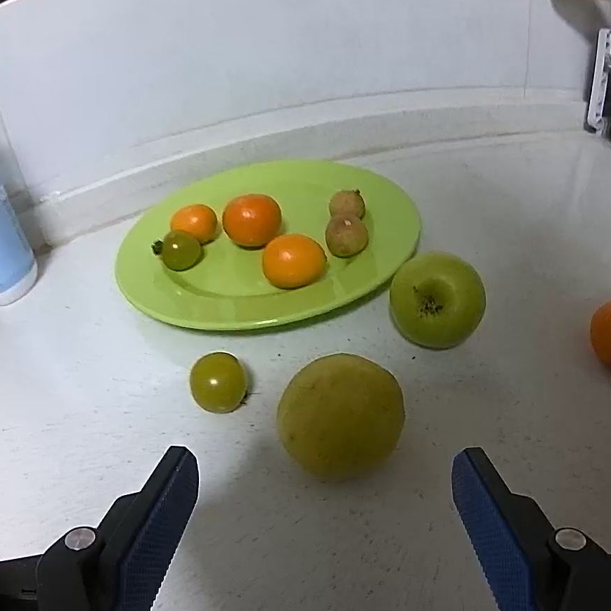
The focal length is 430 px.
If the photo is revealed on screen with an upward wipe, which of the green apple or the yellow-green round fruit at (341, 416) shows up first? The yellow-green round fruit.
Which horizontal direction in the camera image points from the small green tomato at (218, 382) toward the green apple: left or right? Right.
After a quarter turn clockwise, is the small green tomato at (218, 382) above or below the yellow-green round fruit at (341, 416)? Above.
